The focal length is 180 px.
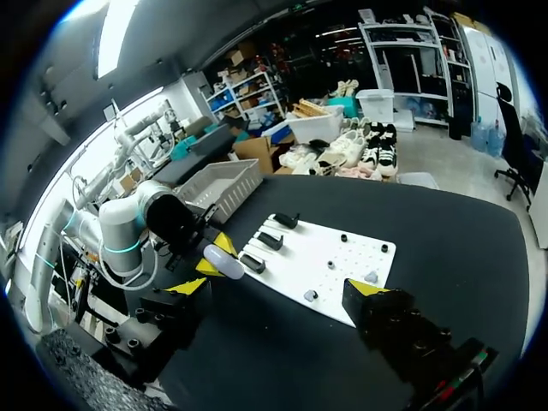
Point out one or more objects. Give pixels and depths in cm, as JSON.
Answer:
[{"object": "board", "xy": [338, 256], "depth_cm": 30.2}, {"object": "basket", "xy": [219, 181], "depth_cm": 77.4}]

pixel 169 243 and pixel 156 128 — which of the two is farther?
pixel 156 128

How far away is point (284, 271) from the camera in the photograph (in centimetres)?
32.3

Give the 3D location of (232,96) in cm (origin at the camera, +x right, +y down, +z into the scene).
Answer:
(-107.4, -281.8, 352.2)

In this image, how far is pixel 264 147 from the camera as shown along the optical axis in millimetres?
1602

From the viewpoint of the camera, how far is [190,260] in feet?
0.79

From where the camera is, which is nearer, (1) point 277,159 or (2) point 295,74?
(1) point 277,159

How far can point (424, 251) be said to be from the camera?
0.24m

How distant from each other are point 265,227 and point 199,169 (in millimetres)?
1134

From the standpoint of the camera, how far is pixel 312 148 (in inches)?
41.82

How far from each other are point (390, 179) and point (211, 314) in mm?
909

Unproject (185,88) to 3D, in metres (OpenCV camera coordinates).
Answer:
(-2.547, -3.491, 3.595)

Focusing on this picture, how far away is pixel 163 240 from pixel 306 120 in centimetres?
120.3

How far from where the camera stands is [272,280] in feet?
1.04

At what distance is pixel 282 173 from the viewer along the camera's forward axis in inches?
43.61

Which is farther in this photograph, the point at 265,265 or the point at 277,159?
the point at 277,159

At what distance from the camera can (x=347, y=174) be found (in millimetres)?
775

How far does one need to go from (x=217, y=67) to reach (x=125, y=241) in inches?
203.81
